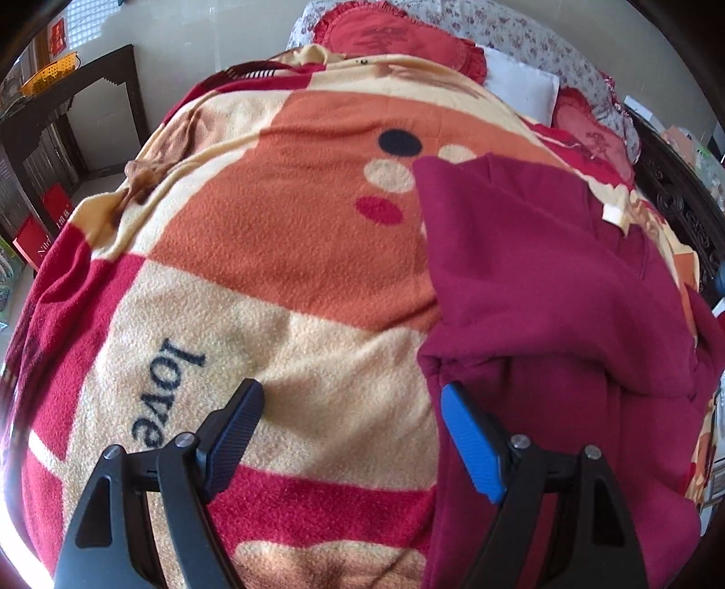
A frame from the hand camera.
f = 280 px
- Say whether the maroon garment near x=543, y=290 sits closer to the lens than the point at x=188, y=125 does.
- Yes.
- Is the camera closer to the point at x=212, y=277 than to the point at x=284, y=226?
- Yes.
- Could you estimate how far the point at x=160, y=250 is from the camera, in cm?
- 13.0 centimetres.
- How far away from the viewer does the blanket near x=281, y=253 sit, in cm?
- 14.4 centimetres.
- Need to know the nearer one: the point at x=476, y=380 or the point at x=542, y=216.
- The point at x=476, y=380.
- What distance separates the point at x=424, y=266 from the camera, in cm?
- 16.1 centimetres.
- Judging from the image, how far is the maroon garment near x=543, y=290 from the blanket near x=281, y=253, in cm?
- 14.0 centimetres.
